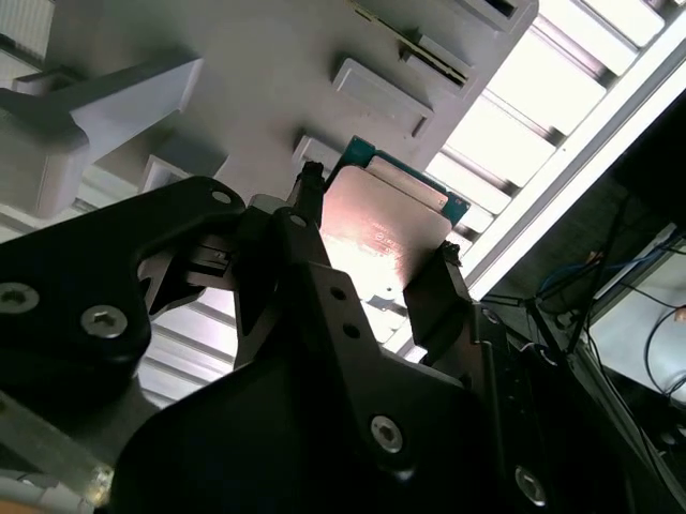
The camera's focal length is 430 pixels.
> The spot at pixel (627,66) and the spot at pixel (346,205): which of them is farther from the lens?
The spot at pixel (627,66).
> distance from camera to the spot at pixel (547,133) in cm? No need to be exact. Don't use digits.
Twenty-five centimetres.
> Which is at less depth: the spot at pixel (680,256) or the spot at pixel (503,273)?
The spot at pixel (503,273).
> Please tell me the depth of the spot at pixel (55,207) as seen from the camera. (in cm) No need to be exact. Don't use digits.
Thirteen centimetres.
